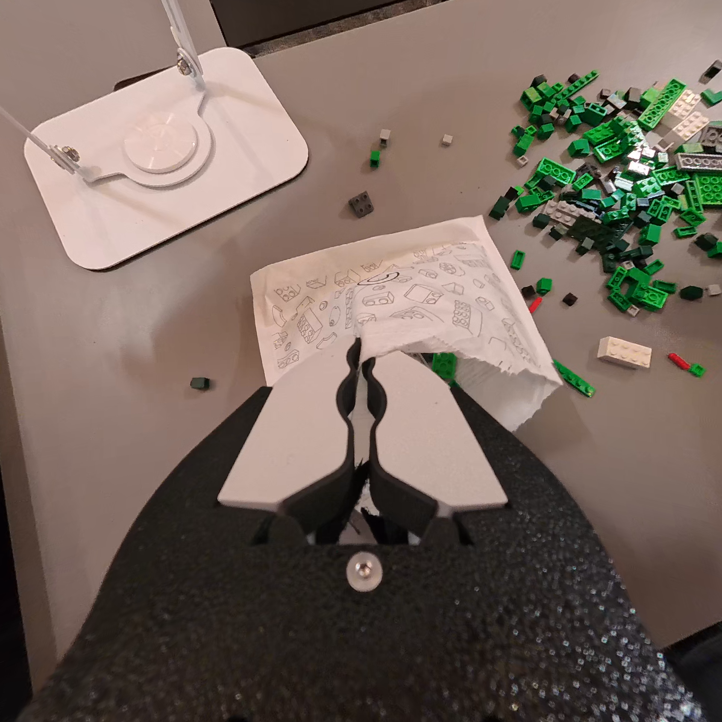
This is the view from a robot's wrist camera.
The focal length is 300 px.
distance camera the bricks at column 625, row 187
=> 266 mm
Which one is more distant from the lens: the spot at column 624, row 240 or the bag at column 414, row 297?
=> the spot at column 624, row 240
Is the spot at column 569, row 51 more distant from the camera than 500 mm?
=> no
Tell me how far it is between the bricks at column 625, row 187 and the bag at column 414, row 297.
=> 259 mm
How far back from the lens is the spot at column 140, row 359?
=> 242 mm
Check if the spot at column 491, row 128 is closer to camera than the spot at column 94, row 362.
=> no
